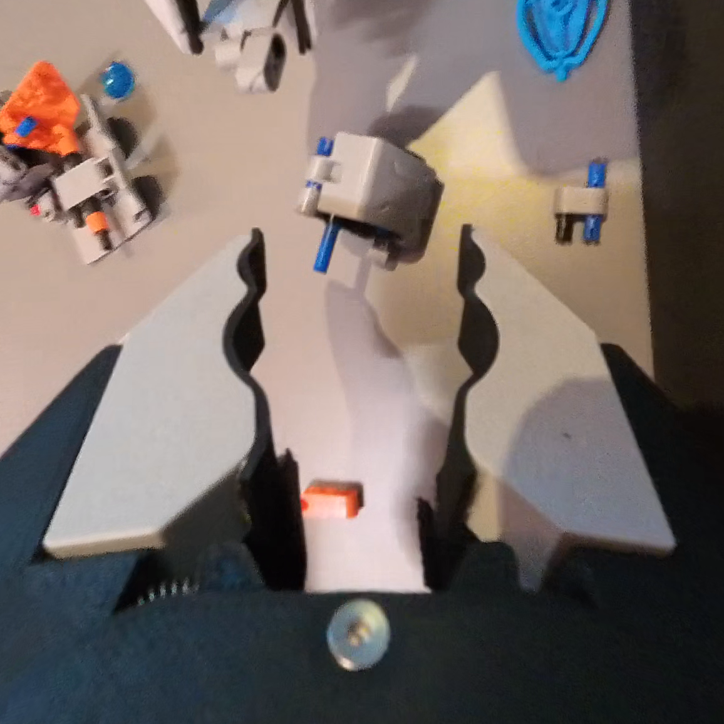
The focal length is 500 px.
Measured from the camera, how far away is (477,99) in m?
0.162

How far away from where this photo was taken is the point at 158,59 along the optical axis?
0.662ft

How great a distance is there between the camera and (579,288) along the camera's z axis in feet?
0.528

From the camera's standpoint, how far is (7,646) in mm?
57

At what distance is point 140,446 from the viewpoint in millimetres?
75

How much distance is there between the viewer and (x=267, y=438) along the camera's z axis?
0.255 ft

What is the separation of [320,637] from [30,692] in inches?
1.03

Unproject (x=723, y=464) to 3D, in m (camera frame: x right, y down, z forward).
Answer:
(0.096, 0.025, 0.141)

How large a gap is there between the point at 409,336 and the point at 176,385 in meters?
0.110

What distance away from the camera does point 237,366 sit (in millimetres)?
89

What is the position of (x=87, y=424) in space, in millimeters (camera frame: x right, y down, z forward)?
(-41, 8, 78)

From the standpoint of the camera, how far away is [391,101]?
172 millimetres

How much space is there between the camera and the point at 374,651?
55 mm

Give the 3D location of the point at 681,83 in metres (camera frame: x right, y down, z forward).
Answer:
(0.089, -0.079, 0.130)
